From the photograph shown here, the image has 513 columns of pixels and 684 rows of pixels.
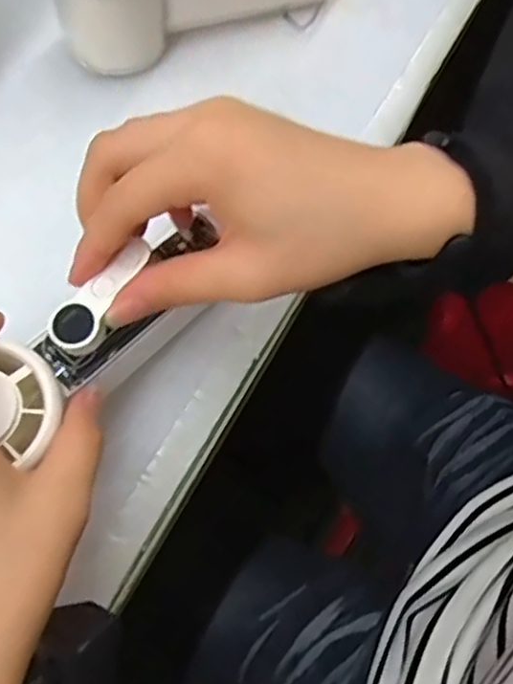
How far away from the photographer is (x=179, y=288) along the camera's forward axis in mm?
239

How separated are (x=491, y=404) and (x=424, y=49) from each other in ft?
0.87

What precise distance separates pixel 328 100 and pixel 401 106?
0.04m

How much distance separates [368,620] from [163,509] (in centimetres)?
23.9

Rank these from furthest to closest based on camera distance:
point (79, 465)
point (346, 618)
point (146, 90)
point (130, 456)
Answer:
point (346, 618) > point (146, 90) > point (130, 456) > point (79, 465)

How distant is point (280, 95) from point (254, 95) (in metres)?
0.01

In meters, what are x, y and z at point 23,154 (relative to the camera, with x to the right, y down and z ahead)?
(-0.121, -0.098, 0.345)

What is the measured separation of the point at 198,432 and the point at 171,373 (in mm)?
29

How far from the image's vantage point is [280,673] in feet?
1.45

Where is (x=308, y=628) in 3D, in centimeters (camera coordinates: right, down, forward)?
(3.5, 19.3, 45.5)

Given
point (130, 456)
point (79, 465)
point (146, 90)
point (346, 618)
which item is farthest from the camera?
point (346, 618)

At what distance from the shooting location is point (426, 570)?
16.48 inches

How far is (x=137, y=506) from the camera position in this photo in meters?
0.28

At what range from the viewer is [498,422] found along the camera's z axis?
19.35 inches

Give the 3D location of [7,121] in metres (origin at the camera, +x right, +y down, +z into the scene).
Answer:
(-0.130, -0.115, 0.346)

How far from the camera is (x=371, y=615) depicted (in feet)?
1.52

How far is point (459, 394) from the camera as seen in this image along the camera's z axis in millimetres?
532

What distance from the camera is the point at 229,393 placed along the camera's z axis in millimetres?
305

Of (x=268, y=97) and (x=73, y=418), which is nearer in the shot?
(x=73, y=418)

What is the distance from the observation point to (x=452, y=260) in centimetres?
24.0

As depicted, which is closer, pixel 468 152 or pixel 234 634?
pixel 468 152

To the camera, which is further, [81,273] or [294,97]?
[294,97]

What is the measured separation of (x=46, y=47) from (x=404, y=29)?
0.662 ft
